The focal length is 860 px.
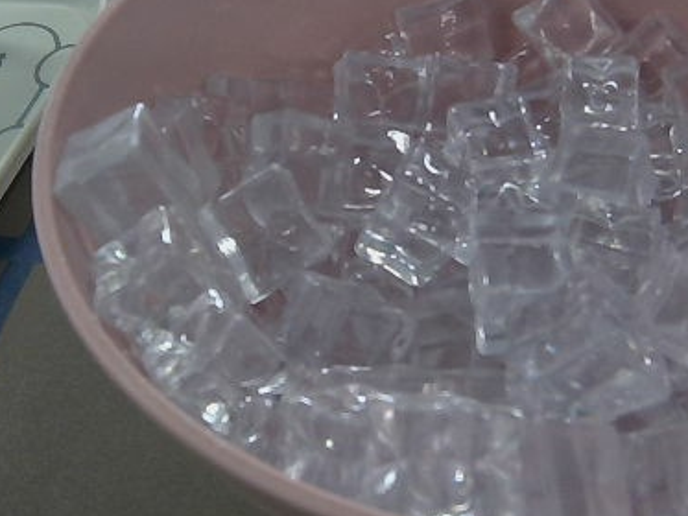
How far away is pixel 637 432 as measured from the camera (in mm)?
153

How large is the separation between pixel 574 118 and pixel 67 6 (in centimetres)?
25.8

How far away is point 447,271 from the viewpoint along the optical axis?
0.648 feet

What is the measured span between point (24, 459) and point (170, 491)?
4.3cm

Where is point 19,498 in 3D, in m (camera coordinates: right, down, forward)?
(-0.085, 0.063, 0.228)

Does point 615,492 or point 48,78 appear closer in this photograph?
point 615,492

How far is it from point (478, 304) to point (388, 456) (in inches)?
2.22

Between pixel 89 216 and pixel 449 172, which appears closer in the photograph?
pixel 89 216

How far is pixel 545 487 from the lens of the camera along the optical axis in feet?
0.42

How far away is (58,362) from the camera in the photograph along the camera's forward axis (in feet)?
0.84

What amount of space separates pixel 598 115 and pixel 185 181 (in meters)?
0.10

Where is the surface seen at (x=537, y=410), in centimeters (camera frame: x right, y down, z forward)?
(3.5, 2.8, 15.9)

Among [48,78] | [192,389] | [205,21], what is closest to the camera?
[192,389]

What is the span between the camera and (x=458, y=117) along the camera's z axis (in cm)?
22.2

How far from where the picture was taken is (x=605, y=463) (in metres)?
0.14

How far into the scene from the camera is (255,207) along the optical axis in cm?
19.6

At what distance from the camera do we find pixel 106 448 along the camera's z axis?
0.772ft

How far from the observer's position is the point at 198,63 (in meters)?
0.23

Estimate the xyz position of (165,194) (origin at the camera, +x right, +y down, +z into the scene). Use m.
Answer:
(-0.036, -0.013, 0.173)

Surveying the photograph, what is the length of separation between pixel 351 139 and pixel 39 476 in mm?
123

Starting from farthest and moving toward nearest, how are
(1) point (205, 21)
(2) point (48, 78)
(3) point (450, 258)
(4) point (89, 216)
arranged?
1. (2) point (48, 78)
2. (1) point (205, 21)
3. (3) point (450, 258)
4. (4) point (89, 216)

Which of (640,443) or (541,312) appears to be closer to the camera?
(640,443)

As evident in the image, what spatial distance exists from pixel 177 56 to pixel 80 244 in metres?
0.07
